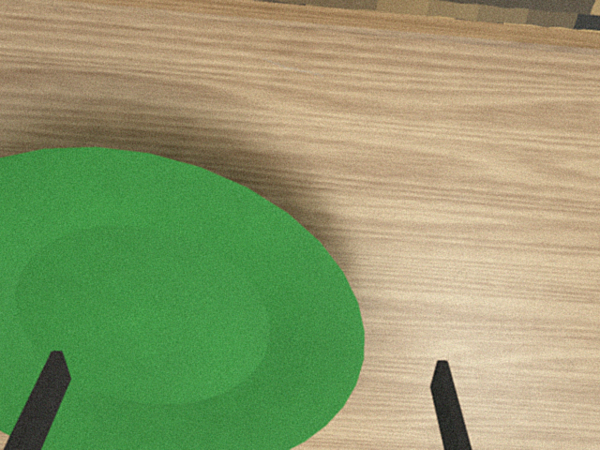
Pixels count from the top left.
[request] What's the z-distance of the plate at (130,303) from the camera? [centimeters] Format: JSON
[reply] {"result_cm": 28.5}
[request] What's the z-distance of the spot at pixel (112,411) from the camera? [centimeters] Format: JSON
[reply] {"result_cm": 33.4}
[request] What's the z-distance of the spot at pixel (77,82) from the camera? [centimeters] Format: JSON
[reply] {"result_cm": 22.0}
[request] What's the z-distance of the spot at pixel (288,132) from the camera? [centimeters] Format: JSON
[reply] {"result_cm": 23.1}
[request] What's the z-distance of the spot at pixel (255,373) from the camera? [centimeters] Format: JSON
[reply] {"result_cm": 31.6}
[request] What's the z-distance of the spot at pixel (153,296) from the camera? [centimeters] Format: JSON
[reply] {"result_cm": 28.2}
